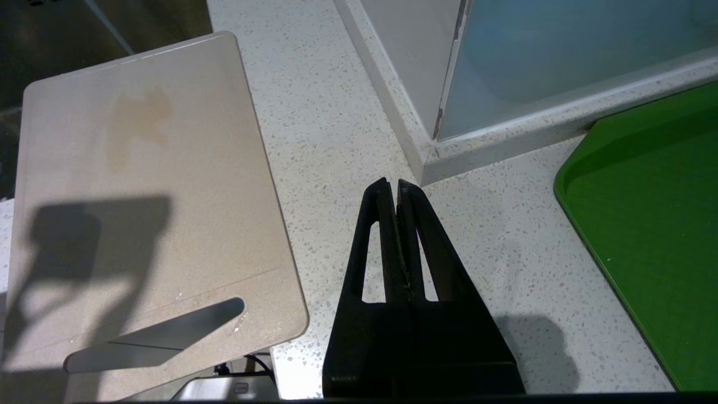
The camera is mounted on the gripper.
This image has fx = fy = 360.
Looking through the camera, the surface at (568, 239) is about thirty-two centimetres away.
The distance between the lens and the surface at (46, 167) is thirty-seven centimetres.
distance from the surface at (21, 305) to the surface at (306, 69) is roughly thirty-six centimetres
